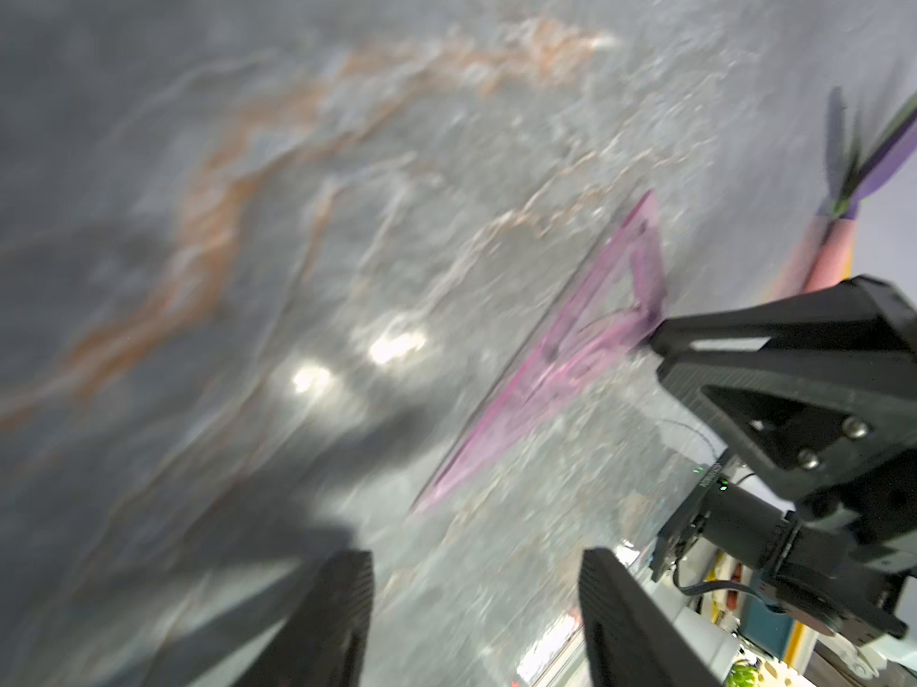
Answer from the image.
I'm trying to aim at the triangle at (560, 364) — tell me the sideways and up/down shift.
[A] right 3.1 cm / down 2.3 cm [B] right 3.1 cm / up 2.3 cm [C] left 3.1 cm / up 2.3 cm [D] left 3.1 cm / down 2.3 cm
[B] right 3.1 cm / up 2.3 cm
Give the along-axis distance from the fingertip plane to the triangle at (560, 364).
[A] 3.7 cm [B] 7.6 cm [C] 5.3 cm
[C] 5.3 cm
